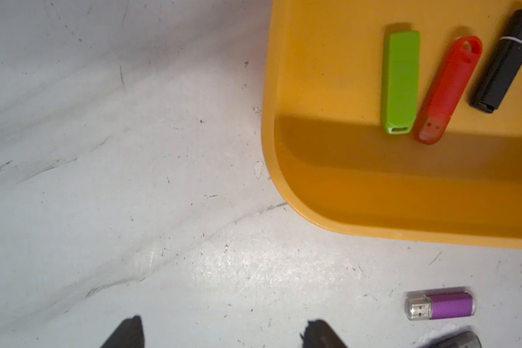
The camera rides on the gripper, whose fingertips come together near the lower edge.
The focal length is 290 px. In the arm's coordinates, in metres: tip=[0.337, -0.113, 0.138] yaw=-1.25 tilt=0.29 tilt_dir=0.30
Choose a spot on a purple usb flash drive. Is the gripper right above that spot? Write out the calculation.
Purple usb flash drive: at (444, 305)
Where the gripper would land: (228, 213)
Gap right in the image ≈ 0.164 m
Gap up in the image ≈ -0.066 m
Image right, in the arm's axes = (cos(yaw), sin(yaw)) = (cos(-1.25), sin(-1.25)) = (0.315, -0.949)
Image up, in the arm's axes = (-sin(yaw), cos(yaw)) = (0.949, 0.315)
Move = gap right * image right + gap up * image up = 0.164 * (0.315, -0.949) + (-0.066) * (0.949, 0.315) = (-0.011, -0.176) m
Goal = tip + move = (0.337, -0.113) + (-0.011, -0.176) = (0.326, -0.289) m
Distance to move = sqrt((-0.011)^2 + (-0.176)^2) = 0.176 m
Lined up (within 0.02 m)? 0.176 >= 0.02, so no
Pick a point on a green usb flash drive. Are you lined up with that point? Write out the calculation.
Green usb flash drive: at (401, 64)
Where the gripper would land: (228, 213)
Gap right in the image ≈ 0.107 m
Gap up in the image ≈ 0.095 m
Image right, in the arm's axes = (cos(yaw), sin(yaw)) = (cos(-1.25), sin(-1.25)) = (0.315, -0.949)
Image up, in the arm's axes = (-sin(yaw), cos(yaw)) = (0.949, 0.315)
Move = gap right * image right + gap up * image up = 0.107 * (0.315, -0.949) + 0.095 * (0.949, 0.315) = (0.124, -0.072) m
Goal = tip + move = (0.337, -0.113) + (0.124, -0.072) = (0.461, -0.185) m
Distance to move = sqrt(0.124^2 + (-0.072)^2) = 0.143 m
Lined up (within 0.02 m)? 0.143 >= 0.02, so no
